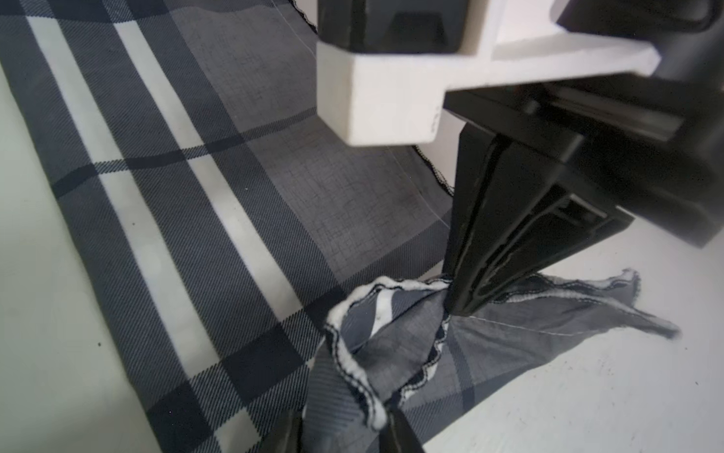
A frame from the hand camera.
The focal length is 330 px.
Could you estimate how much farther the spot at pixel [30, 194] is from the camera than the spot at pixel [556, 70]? roughly 0.068 m
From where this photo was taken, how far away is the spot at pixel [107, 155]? roughly 0.173 m
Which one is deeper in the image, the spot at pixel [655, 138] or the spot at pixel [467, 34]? the spot at pixel [655, 138]
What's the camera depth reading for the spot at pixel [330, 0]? roughly 0.080 m
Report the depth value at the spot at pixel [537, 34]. roughly 0.088 m
